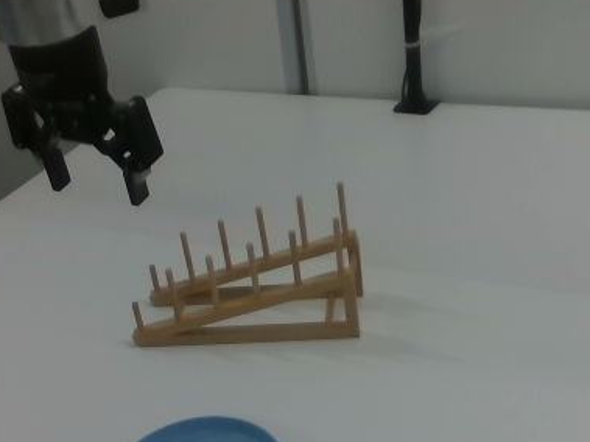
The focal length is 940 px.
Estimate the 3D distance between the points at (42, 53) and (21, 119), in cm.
10.8
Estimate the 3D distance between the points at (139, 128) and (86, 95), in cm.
5.2
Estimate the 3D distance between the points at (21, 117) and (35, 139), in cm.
2.9
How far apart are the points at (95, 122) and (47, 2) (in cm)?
11.8
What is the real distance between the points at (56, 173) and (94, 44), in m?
0.155
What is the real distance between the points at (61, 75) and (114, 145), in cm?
8.0
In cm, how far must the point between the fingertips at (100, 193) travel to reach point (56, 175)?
4.7
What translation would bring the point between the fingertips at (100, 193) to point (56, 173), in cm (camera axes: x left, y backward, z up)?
4.3, -0.4, 2.0
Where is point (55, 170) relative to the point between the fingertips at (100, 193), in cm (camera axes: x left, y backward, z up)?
4.3, -0.1, 2.2
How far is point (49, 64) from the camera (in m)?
0.777
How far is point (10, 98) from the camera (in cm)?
85.5
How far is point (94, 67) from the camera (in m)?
0.800
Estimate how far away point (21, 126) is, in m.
0.873
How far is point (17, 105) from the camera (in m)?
0.860
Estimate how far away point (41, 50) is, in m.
0.790
